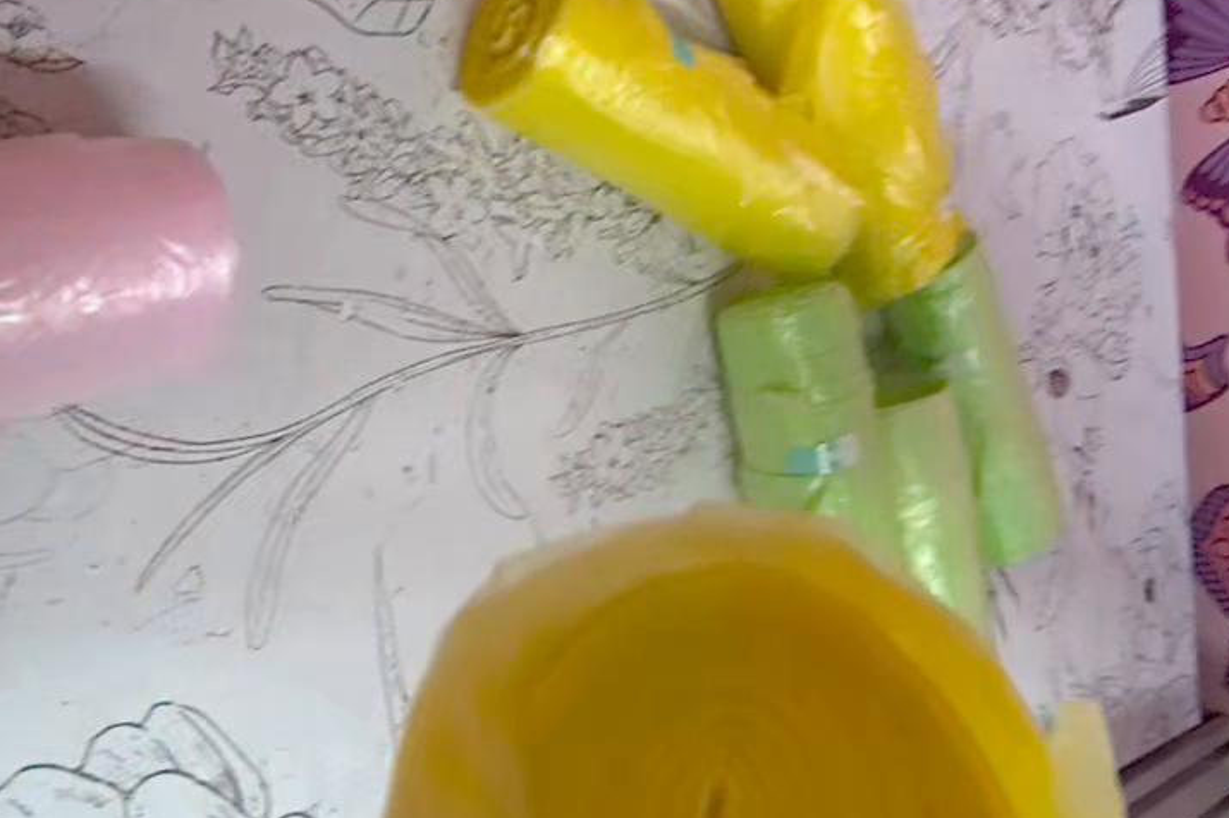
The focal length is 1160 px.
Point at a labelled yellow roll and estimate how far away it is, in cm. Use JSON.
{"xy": [647, 107], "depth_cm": 34.0}
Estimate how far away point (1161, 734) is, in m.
0.677
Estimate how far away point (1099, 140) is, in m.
0.675
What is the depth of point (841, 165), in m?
0.399
